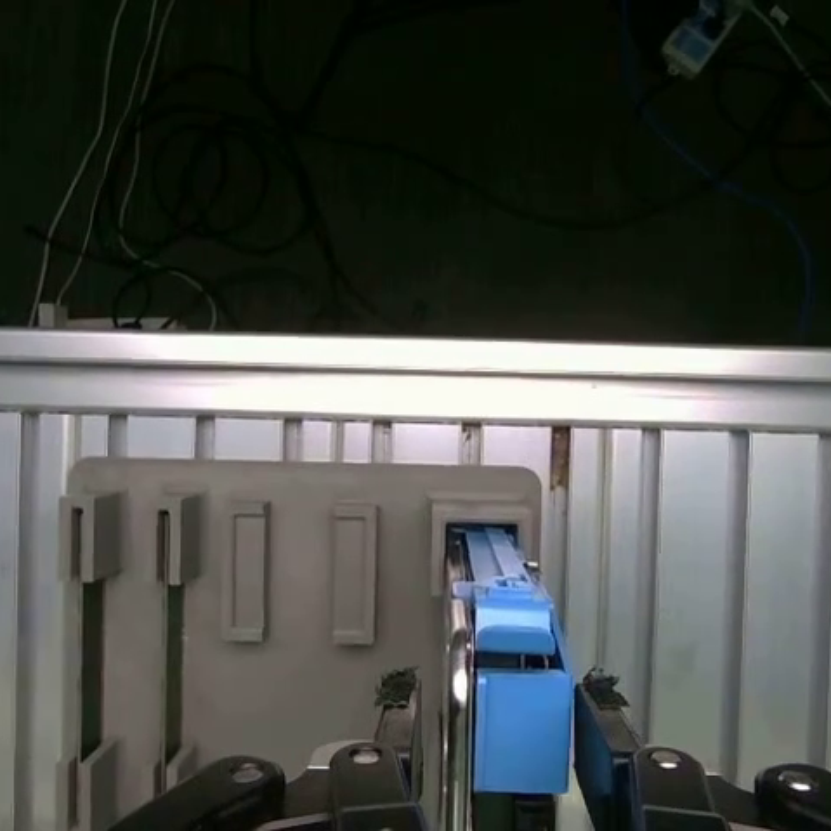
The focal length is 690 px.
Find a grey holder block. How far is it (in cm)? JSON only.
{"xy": [354, 519], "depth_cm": 29.0}
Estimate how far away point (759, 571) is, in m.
0.306
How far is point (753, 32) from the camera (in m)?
1.122
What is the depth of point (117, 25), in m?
1.157
